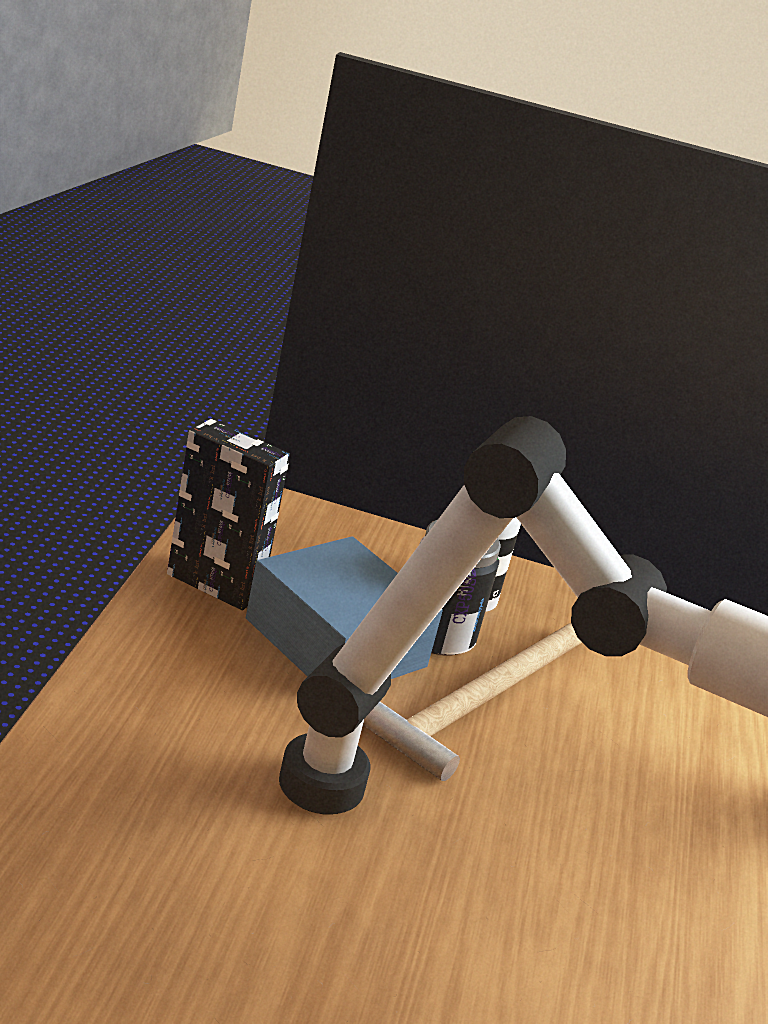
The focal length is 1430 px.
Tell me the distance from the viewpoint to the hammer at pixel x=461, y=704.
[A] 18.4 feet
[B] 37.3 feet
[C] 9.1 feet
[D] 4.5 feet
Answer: D
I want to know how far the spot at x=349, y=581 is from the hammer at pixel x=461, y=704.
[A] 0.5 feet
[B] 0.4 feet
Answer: A
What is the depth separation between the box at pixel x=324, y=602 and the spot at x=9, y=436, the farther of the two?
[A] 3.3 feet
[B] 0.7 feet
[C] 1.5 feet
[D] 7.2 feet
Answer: D
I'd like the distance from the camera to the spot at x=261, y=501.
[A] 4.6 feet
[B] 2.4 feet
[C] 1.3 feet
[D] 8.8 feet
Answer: A
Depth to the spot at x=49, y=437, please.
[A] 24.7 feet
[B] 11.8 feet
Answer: B
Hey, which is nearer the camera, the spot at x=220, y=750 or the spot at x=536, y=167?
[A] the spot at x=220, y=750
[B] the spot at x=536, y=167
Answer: A
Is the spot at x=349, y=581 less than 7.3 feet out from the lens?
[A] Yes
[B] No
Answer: A
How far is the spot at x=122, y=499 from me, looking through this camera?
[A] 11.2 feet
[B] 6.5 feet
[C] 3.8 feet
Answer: A
